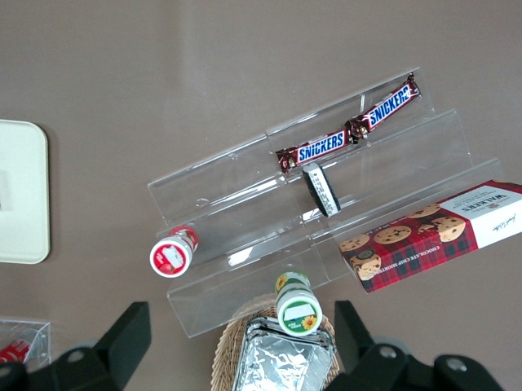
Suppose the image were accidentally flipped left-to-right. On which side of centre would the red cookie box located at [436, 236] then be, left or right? left
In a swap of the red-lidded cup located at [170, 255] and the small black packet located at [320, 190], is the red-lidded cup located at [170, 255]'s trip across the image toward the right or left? right
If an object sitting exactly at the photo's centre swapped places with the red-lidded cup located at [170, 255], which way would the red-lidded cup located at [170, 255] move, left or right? right
